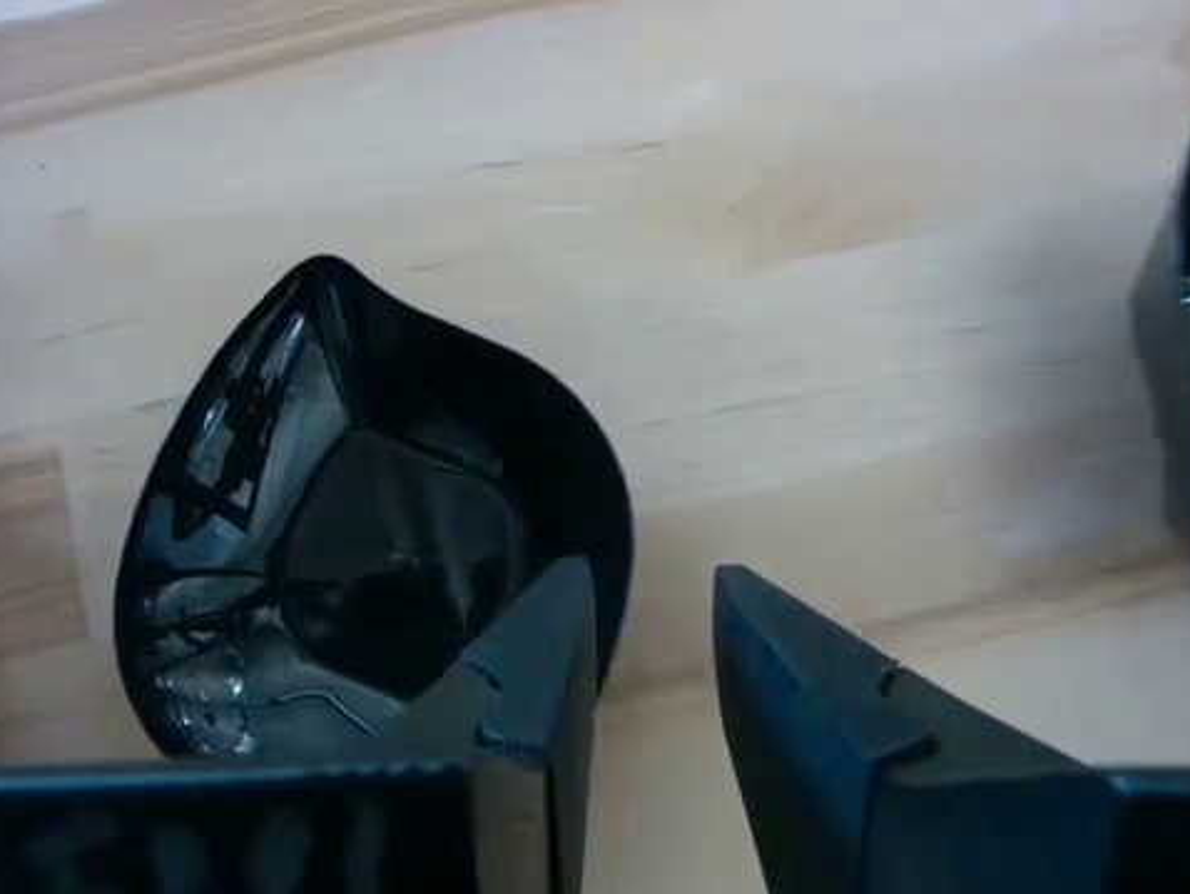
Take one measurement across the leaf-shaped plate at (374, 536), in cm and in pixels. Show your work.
True span ≈ 8.4 cm
Opposite edges: (138, 506), (628, 506)
Span in pixels = 628 - 138 = 490 px
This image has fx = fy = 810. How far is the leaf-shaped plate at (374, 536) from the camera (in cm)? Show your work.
Depth = focal length · true span / span in pixels = 810 · 8.4 / 490 = 13.9 cm
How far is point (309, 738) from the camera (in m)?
0.139
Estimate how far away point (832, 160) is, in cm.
17.0
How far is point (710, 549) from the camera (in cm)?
16.2
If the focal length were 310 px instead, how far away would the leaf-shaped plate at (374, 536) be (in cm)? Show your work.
Depth = focal length · true span / span in pixels = 310 · 8.4 / 490 = 5.3 cm
